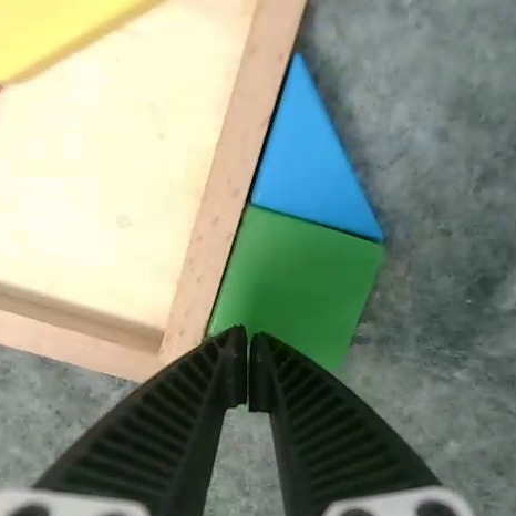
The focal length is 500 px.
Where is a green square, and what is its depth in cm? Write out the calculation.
Pixel: (298, 282)
Edge pixels: (227, 267), (362, 310)
Apparent span = sqrt((362 - 227)^2 + (310 - 267)^2) = 142 px
Actual span ≈ 3.6 cm
Distance = focal length * actual span / apparent span = 500 * 3.6 / 142 = 12.7 cm
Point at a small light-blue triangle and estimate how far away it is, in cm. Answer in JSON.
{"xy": [309, 155], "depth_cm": 11.6}
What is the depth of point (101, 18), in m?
0.106
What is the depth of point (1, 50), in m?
0.107
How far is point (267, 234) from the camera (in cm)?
12.1
